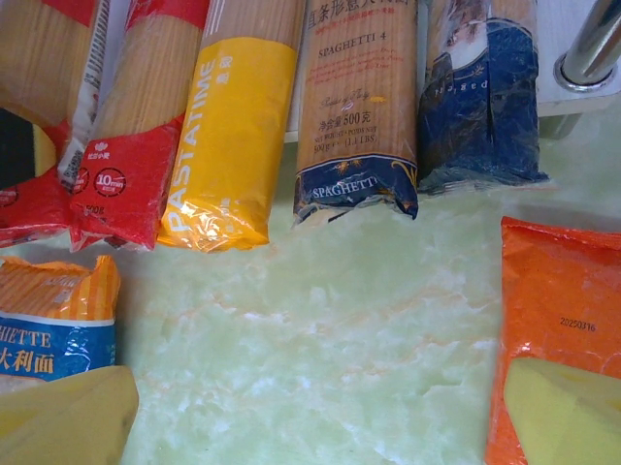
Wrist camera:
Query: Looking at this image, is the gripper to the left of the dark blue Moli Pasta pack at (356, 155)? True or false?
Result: True
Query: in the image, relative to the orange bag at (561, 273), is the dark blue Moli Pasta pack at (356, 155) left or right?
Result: Left
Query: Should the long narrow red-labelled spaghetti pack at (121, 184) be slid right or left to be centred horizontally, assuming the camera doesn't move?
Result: Right
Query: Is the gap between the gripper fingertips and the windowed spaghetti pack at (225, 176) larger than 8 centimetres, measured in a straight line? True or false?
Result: True
